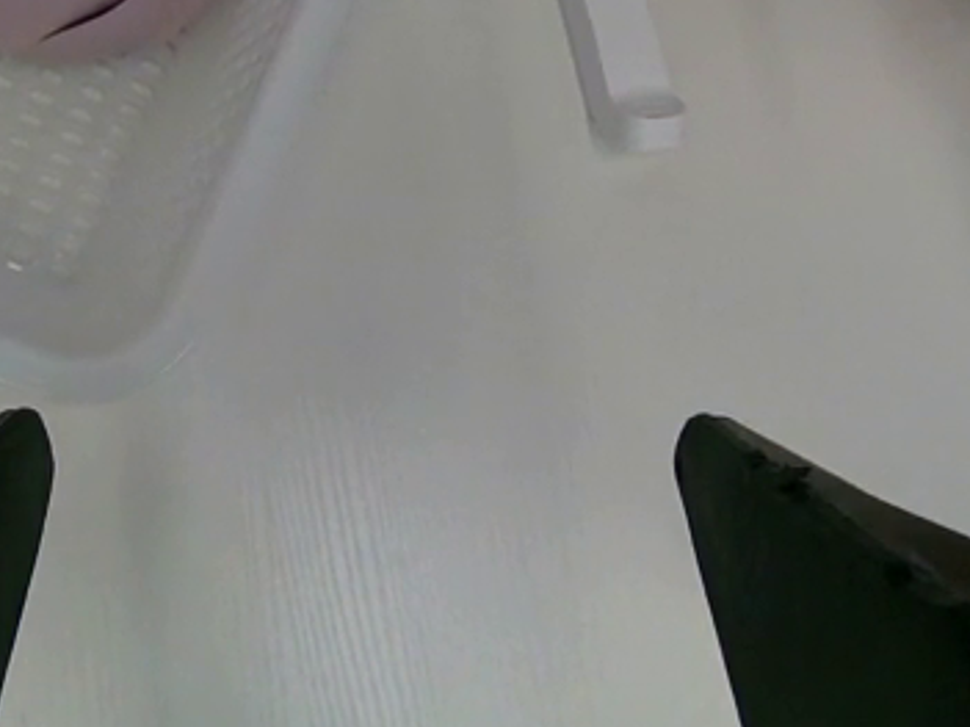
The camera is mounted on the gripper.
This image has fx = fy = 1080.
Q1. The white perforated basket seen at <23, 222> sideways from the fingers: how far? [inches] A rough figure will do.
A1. left 5

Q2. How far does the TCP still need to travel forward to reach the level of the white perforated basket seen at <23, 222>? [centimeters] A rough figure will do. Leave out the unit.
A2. 19

